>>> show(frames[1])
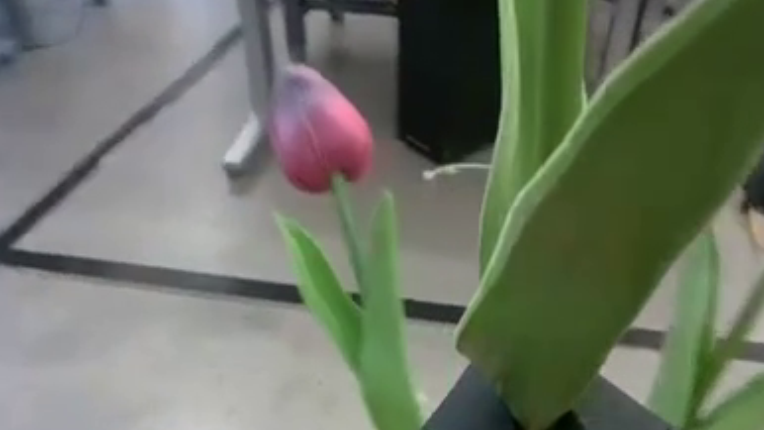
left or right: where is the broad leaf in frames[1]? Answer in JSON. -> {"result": "right"}
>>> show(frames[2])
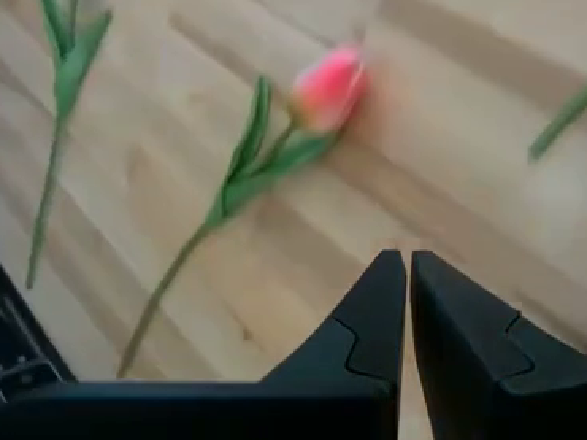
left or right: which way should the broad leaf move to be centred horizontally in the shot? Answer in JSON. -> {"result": "right"}
